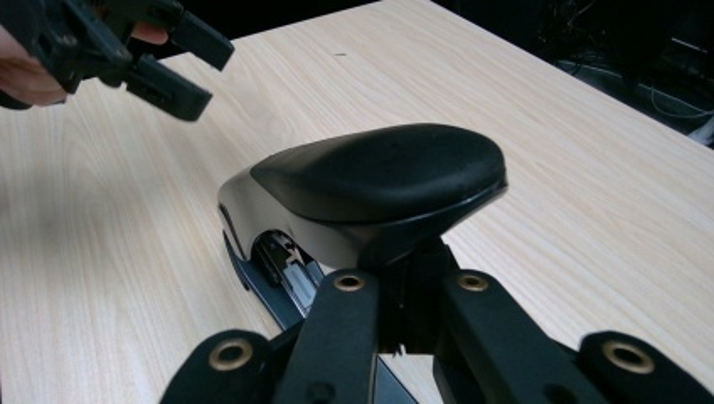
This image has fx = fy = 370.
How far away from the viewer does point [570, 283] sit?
26.8cm

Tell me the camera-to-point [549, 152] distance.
36.0cm

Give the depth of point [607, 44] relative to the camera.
153.3cm

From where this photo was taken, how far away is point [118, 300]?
25.1cm

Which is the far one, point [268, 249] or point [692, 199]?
point [692, 199]

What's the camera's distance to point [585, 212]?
31.2cm

